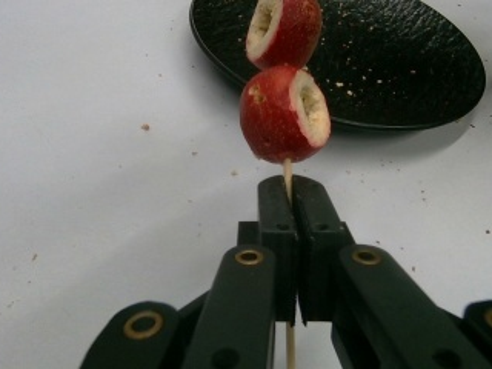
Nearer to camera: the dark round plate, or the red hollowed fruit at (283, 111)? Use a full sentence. In the comparison between the dark round plate and the red hollowed fruit at (283, 111), the closer to the camera is the red hollowed fruit.
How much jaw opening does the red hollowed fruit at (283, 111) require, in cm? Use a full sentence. From the image, the width of the red hollowed fruit at (283, 111) is estimated at 2.3 cm.
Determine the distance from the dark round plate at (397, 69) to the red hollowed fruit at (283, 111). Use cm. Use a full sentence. As the crow flies, the dark round plate at (397, 69) to the red hollowed fruit at (283, 111) is 19.3 cm.
